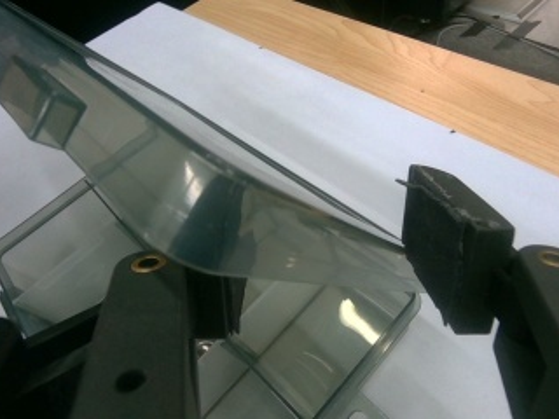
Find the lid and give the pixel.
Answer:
(193, 175)

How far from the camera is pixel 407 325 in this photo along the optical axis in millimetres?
182

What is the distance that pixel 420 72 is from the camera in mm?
317

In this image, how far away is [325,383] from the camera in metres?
0.17

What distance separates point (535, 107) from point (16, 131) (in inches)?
17.50

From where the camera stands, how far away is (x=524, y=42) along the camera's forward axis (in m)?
1.30

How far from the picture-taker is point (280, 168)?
0.855 ft

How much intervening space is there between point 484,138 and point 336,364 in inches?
7.45

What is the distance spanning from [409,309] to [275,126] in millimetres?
168

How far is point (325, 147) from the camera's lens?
26.3cm

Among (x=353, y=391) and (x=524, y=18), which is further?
(x=524, y=18)

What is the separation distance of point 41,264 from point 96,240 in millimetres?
58

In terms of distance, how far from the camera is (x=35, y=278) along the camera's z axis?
0.23 meters

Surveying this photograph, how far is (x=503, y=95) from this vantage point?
279 millimetres

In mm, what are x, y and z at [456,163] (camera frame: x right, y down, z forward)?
(109, -29, 228)

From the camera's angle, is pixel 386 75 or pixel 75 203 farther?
pixel 386 75

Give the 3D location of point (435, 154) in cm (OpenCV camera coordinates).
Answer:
(10.0, -3.5, 23.6)

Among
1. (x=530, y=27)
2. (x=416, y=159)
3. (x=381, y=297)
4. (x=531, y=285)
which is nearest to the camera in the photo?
(x=531, y=285)
